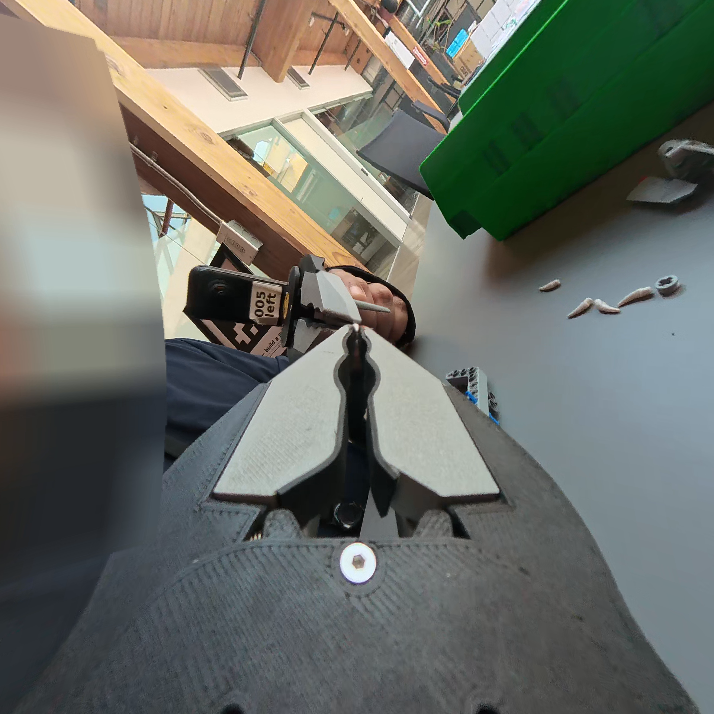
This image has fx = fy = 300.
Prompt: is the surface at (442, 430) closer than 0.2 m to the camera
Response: Yes

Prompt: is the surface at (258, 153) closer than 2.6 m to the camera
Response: No

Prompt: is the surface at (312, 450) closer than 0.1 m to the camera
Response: Yes

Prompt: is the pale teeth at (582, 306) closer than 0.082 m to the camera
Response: No

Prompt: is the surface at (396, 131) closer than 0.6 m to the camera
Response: No

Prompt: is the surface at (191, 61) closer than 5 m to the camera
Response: Yes

